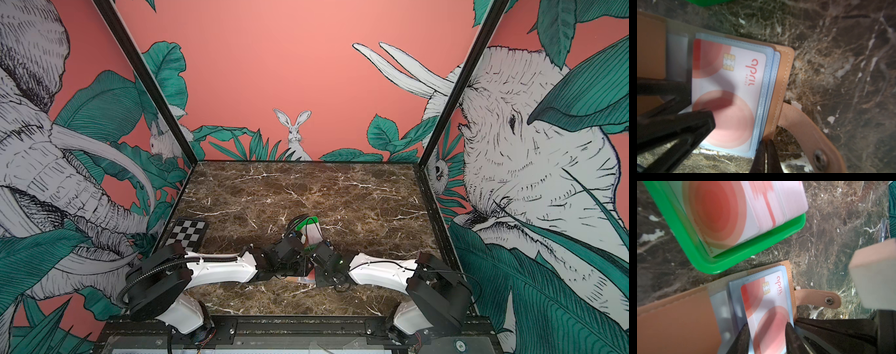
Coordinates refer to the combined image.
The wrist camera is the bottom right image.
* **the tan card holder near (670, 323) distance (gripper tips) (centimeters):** 7.7
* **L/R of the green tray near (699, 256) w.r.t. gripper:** left
